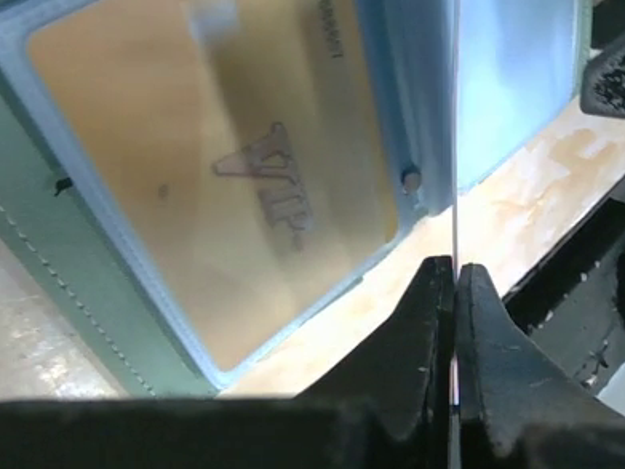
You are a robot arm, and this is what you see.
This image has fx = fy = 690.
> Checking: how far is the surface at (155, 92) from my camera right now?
11.8 cm
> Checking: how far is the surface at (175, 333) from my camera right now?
14.9 cm
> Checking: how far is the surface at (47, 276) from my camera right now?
13.0 cm
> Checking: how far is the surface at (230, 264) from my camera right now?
14.5 cm
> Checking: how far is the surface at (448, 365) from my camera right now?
9.4 cm
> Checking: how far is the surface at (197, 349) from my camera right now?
15.4 cm
